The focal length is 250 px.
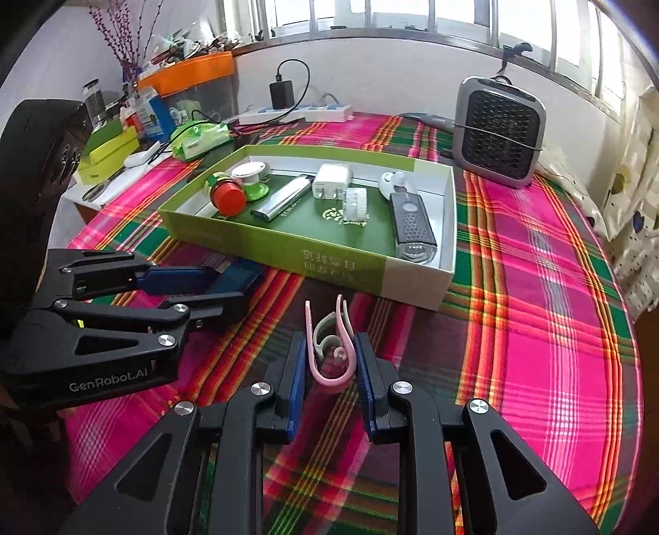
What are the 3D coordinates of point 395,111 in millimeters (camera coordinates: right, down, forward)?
(153, -371, 470)

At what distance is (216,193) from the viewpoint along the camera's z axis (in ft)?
0.677

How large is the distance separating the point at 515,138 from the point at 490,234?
14.3 cm

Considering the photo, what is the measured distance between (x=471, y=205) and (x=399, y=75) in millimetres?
408

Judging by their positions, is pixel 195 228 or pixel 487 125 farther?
pixel 487 125

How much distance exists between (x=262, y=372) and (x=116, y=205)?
1.310 feet

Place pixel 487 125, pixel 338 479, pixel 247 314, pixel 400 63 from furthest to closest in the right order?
pixel 400 63 → pixel 487 125 → pixel 247 314 → pixel 338 479

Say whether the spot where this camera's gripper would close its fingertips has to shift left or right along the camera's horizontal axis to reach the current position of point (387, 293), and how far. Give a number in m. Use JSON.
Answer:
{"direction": "right", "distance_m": 0.035}

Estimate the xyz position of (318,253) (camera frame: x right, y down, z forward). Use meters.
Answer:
(-0.005, -0.013, 0.146)

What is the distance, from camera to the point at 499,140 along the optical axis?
21.6cm

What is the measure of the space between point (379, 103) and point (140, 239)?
0.539 meters

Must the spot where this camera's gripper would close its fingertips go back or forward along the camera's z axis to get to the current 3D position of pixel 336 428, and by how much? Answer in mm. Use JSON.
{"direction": "back", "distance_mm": 22}

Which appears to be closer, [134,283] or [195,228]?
[134,283]

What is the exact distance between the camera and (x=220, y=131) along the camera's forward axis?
0.343 m

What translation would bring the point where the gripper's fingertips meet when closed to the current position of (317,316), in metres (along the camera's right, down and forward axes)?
(-0.007, -0.012, 0.022)

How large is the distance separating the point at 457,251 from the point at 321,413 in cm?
15.2

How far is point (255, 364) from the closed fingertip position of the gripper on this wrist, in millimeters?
43

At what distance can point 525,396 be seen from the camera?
0.101 meters

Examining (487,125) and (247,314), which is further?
(487,125)

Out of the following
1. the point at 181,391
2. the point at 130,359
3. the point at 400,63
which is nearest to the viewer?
the point at 130,359

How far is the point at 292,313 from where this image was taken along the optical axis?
0.154 metres

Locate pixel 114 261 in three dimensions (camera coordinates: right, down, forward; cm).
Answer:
(-14.2, -1.0, 12.4)

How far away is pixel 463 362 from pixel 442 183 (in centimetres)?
17.4

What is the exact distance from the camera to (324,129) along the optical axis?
0.397 m

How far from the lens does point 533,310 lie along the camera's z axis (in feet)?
0.451

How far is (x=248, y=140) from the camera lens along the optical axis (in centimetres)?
36.0

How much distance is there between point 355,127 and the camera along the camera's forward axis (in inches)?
15.82
